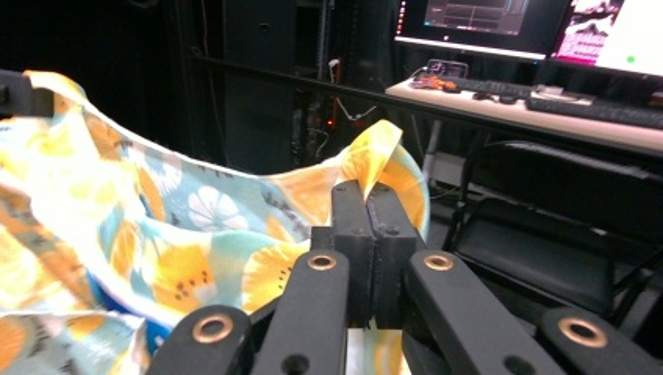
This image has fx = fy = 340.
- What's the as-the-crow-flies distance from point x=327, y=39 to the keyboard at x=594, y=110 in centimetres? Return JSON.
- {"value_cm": 138.3}
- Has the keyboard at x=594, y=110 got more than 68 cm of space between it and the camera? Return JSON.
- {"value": true}
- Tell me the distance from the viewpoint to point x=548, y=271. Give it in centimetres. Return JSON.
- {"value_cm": 86.8}
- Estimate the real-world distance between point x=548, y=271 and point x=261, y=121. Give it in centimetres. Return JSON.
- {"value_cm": 129.2}
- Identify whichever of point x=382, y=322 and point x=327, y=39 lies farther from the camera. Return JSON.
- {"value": "point x=327, y=39"}
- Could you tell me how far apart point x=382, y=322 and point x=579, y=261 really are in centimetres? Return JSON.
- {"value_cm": 107.2}
